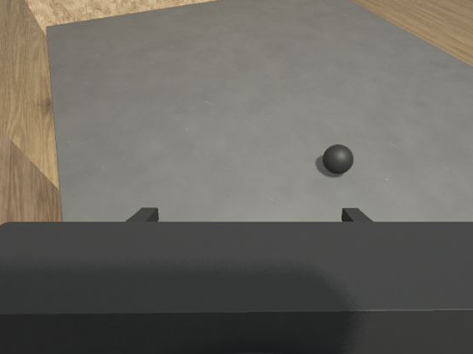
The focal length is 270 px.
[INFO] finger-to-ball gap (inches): 10.4
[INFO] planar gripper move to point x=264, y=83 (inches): 1.0 right, 2.4 up
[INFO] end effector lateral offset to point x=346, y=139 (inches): 6.1 right
